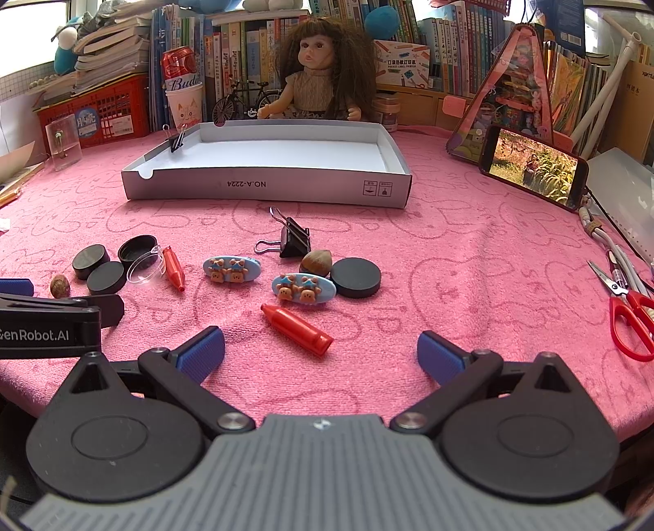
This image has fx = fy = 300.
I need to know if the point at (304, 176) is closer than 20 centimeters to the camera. no
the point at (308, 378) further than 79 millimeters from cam yes
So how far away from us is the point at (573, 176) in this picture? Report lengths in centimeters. 31.1 centimeters
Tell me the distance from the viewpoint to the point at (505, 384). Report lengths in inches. 3.0 inches
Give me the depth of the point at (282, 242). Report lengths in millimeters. 227 millimeters
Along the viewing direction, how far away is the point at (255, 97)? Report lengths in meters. 0.578 meters
